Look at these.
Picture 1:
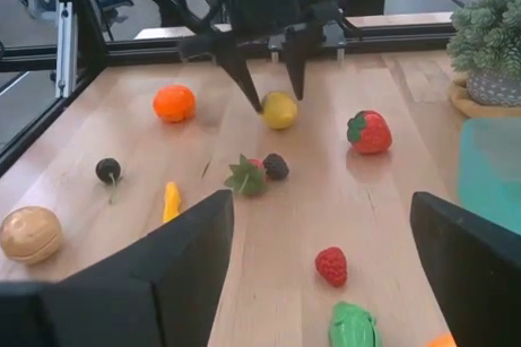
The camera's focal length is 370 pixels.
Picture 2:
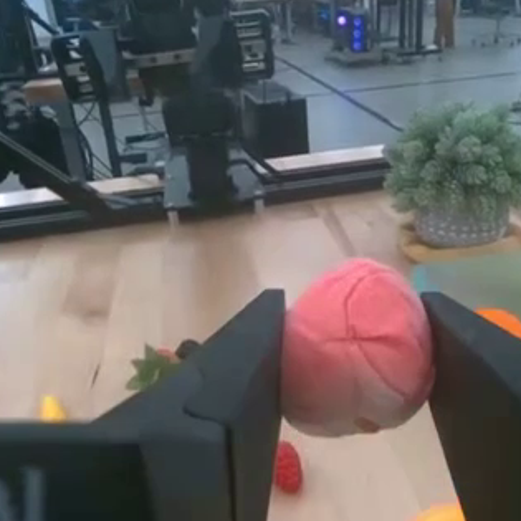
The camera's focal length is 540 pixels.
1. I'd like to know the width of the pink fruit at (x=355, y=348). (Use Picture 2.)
~26 millimetres
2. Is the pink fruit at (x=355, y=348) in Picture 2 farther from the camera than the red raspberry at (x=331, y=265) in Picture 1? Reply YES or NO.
NO
